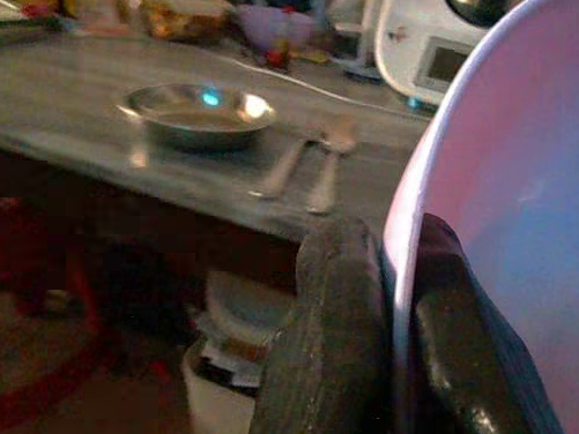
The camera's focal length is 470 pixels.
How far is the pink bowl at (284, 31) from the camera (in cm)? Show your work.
Physical size ≈ 12.7 cm
Endpoints: (242, 26), (309, 34)
Apparent size = √((309 − 242)² + (34 − 26)²) = 67 px
Depth = focal length × physical size ÷ apparent size = 470 × 12.7 ÷ 67 = 89.1 cm
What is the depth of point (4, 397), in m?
0.818
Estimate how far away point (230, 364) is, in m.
0.812
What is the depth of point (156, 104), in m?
0.461
